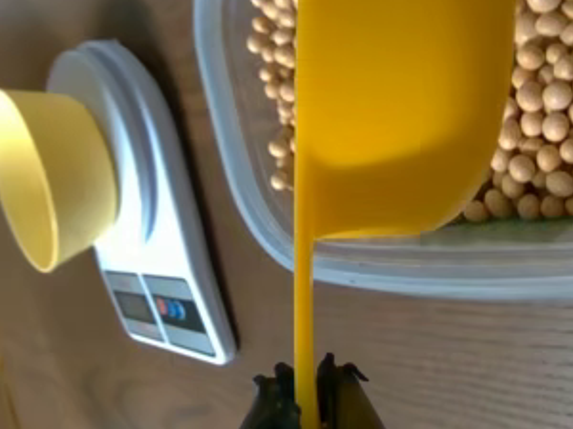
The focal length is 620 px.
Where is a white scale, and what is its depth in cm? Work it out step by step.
Position in the image: (151, 254)
Endpoints: (93, 42), (180, 353)
Apparent size = sqrt((180 - 93)**2 + (353 - 42)**2) = 323 px
True size ~ 21.7 cm
Depth = focal length * true size / apparent size = 620 * 21.7 / 323 = 41.7 cm
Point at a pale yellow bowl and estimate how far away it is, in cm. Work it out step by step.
Position in the image: (50, 159)
Endpoints: (26, 92), (80, 252)
Apparent size = sqrt((80 - 26)**2 + (252 - 92)**2) = 169 px
True size ~ 10.0 cm
Depth = focal length * true size / apparent size = 620 * 10.0 / 169 = 36.7 cm
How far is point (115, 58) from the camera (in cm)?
38.3
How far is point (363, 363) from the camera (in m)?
0.304
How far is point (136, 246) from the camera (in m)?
0.421
